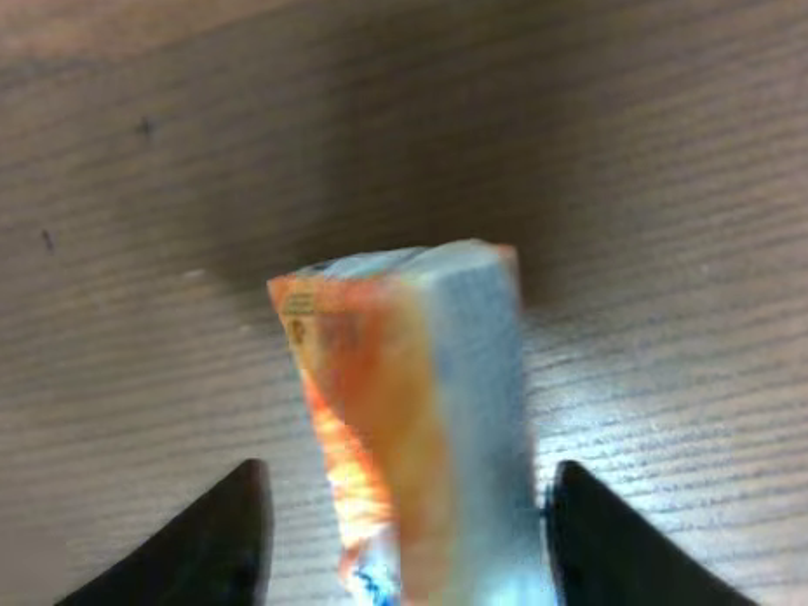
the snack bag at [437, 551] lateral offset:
Right by 0.006 m.
